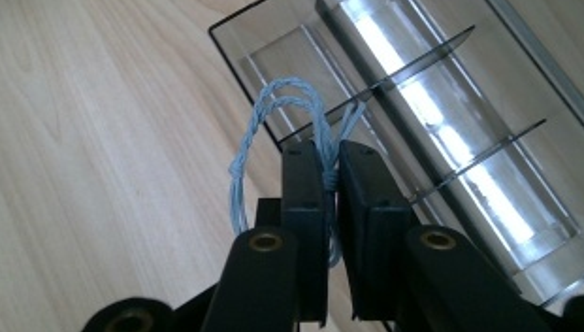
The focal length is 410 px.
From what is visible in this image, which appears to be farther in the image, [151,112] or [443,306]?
[151,112]

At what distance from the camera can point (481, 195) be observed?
219mm

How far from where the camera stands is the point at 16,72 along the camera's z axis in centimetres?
24.2

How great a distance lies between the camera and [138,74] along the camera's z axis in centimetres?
23.9

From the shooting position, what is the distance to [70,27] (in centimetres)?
24.5

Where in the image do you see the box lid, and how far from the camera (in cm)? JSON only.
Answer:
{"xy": [573, 23], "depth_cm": 23.1}

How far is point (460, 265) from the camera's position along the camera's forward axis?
0.206 ft

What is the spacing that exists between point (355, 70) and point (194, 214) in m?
0.12

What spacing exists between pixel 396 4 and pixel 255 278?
8.60 inches

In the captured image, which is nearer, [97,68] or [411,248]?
[411,248]

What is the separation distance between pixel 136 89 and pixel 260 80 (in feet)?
0.24

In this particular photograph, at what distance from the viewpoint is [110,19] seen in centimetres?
24.5

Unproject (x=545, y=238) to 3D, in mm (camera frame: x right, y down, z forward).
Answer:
(133, 38, 215)

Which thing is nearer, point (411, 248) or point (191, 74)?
point (411, 248)

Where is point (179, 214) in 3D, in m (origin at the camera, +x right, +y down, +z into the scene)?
(-0.061, 0.026, 0.226)

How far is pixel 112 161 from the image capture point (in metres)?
0.23

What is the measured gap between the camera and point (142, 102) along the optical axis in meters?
0.24

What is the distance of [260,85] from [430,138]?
99 millimetres
